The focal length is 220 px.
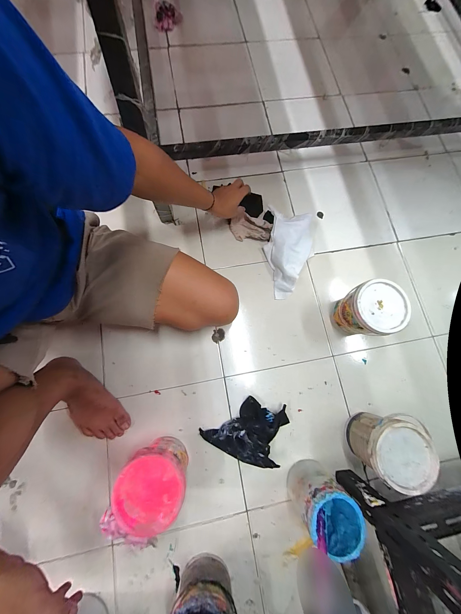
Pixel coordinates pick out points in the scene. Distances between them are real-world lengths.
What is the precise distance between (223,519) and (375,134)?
1.122 metres

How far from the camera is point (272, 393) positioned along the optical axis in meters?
0.558

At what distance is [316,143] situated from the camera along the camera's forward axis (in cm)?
64.9

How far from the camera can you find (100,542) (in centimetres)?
47.5

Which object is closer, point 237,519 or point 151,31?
point 237,519

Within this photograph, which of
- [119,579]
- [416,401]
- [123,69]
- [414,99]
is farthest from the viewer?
[414,99]

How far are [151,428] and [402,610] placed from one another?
0.556 metres

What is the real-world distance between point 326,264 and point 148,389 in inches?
24.13

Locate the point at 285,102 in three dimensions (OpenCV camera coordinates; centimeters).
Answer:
(20.4, -75.5, 79.5)

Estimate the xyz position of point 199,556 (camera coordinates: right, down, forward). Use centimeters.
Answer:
(-6.8, 54.1, 46.7)

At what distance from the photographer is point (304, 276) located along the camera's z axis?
0.629m

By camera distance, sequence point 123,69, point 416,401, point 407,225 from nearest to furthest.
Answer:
point 123,69
point 416,401
point 407,225

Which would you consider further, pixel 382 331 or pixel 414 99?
pixel 414 99

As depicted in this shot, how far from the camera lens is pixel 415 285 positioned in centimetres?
65.2

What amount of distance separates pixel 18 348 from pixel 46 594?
31.7 cm

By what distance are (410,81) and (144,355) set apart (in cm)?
144.6

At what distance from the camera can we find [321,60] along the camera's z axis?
0.883m

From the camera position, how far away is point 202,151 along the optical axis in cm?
61.2

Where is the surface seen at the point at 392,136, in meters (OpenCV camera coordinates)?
(0.504, -0.532, 0.672)

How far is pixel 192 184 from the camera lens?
415 mm

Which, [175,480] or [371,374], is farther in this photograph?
[371,374]

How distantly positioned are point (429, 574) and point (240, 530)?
13.74 inches

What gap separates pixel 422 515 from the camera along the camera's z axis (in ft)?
1.243
